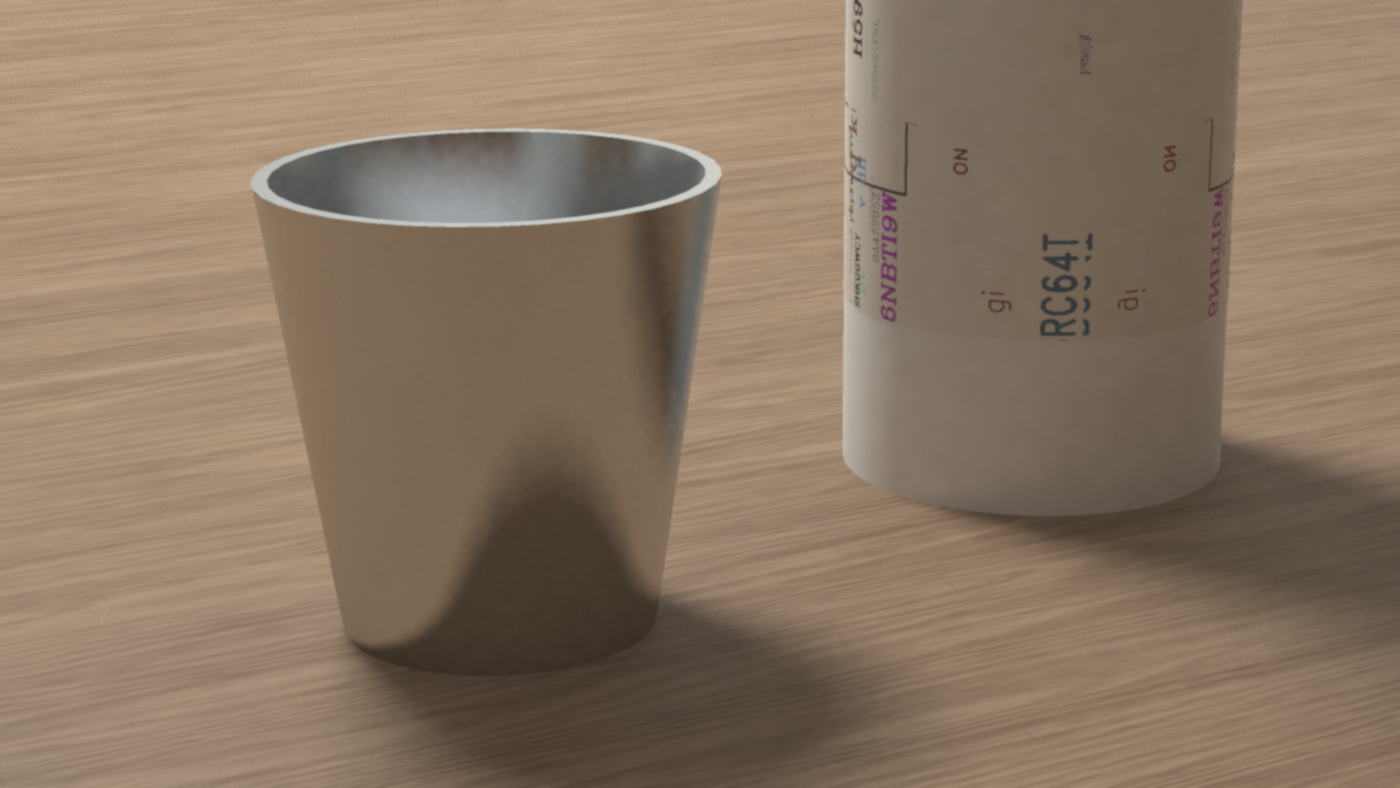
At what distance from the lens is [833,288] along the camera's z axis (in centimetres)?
81.2

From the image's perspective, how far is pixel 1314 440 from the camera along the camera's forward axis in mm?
669

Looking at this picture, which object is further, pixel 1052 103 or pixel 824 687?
pixel 1052 103

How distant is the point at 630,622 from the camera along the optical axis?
21.30 inches

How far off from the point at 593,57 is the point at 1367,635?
70.0 centimetres

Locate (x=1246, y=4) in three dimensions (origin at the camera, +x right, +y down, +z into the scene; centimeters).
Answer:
(25.9, -18.5, 132.8)

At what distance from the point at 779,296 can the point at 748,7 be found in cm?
54.8

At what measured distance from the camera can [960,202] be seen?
23.71 inches

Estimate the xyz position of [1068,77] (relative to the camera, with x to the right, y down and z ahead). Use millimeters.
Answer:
(78, -67, 589)

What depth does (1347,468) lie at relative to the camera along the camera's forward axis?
0.648 metres

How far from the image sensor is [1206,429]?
632mm

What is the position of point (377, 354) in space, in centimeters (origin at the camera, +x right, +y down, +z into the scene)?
(-5.8, -0.7, 50.6)

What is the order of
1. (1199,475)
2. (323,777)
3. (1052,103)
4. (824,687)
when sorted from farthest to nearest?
(1199,475)
(1052,103)
(824,687)
(323,777)

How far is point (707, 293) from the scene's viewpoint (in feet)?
2.649

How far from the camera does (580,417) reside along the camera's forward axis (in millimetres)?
512

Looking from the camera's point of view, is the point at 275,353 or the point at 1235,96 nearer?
the point at 1235,96

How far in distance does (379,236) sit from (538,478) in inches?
2.14

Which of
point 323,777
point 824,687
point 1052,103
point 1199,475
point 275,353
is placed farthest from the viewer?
point 275,353

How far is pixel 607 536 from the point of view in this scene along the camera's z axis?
527 millimetres

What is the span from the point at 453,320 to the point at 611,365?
0.103 feet

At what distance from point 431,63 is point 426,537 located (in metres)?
0.689

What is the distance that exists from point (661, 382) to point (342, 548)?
0.070 metres
